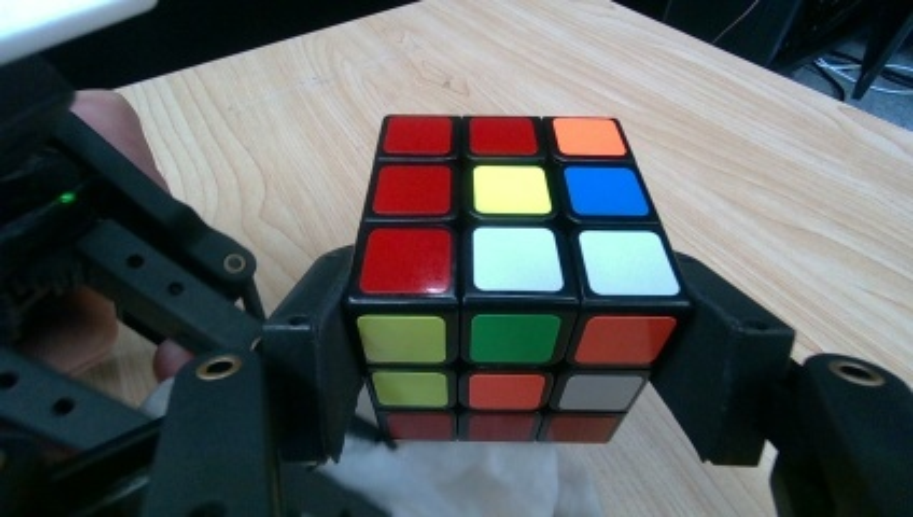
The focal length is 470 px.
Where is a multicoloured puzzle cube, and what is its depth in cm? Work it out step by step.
Pixel: (517, 300)
Edge pixels: (352, 276), (681, 281)
Span in the image = √((681 − 352)² + (281 − 276)²) = 329 px
Real span ≈ 4.9 cm
Distance from the camera = focal length × real span / span in the image = 470 × 4.9 / 329 = 7.0 cm
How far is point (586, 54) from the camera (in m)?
0.360
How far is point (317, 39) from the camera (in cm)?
38.8
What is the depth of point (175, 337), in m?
0.111
